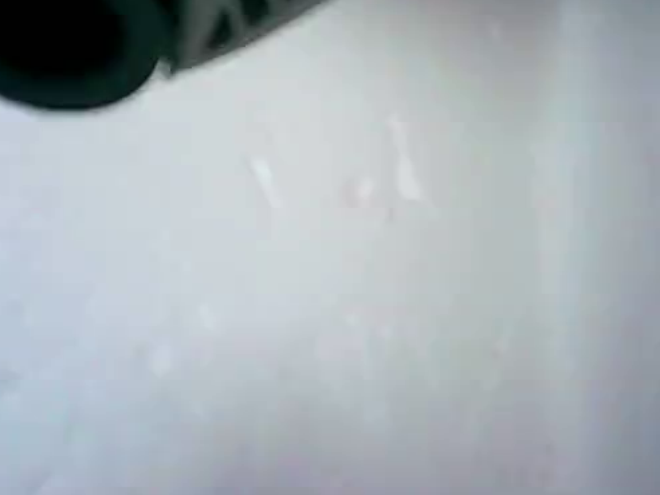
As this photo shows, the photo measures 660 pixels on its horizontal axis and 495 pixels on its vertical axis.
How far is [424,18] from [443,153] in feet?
0.090

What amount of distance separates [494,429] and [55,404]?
8.0 centimetres

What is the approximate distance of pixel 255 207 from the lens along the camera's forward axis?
0.374ft

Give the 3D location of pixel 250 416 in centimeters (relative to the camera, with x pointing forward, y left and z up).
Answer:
(11.2, 1.4, -3.1)

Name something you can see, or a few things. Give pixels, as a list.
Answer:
- black sleeve (48, 16)

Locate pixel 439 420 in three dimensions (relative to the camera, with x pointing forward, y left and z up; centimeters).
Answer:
(11.7, -2.1, -3.3)

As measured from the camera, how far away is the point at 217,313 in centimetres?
11.2

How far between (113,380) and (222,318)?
2.1cm

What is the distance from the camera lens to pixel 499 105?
0.401 feet

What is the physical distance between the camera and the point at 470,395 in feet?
0.387

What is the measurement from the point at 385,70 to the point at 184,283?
0.183 feet

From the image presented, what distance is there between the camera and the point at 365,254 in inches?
4.59

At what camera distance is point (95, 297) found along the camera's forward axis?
0.358ft

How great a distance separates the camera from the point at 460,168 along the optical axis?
120 mm

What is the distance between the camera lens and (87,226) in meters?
0.110
